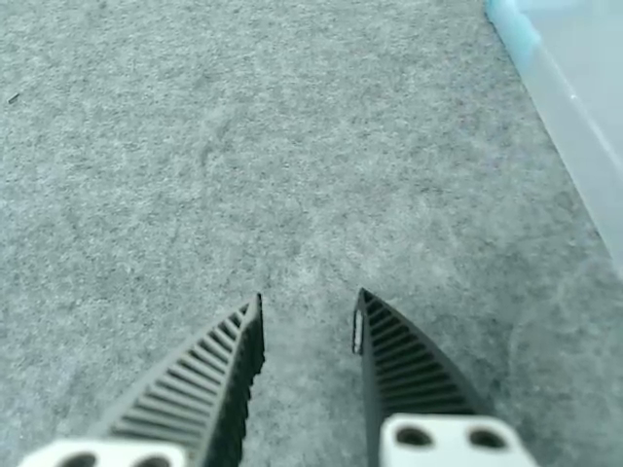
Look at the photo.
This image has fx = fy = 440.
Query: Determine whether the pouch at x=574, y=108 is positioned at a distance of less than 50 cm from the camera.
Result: Yes
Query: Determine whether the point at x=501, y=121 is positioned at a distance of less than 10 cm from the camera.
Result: No
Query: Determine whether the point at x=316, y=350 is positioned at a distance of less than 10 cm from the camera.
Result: No
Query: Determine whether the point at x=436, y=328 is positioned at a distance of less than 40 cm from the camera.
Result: Yes
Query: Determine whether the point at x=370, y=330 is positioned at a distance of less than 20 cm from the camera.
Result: Yes
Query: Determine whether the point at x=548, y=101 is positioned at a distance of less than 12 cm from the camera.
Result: No
